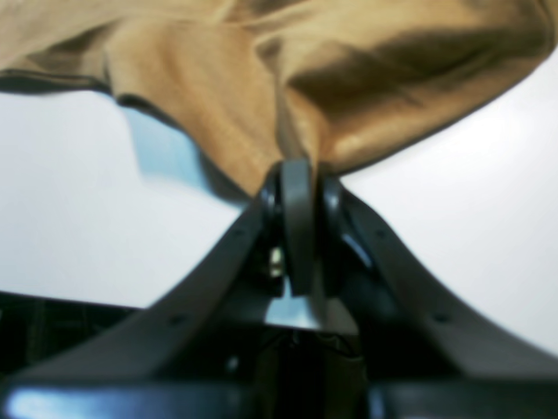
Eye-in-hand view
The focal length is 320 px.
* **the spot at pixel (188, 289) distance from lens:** 6.7 cm
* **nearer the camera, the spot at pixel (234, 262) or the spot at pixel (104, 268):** the spot at pixel (234, 262)
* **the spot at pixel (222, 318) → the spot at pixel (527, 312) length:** 10.2 cm
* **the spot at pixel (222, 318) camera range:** 6.4 cm
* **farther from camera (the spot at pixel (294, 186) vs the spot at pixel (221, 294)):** the spot at pixel (294, 186)
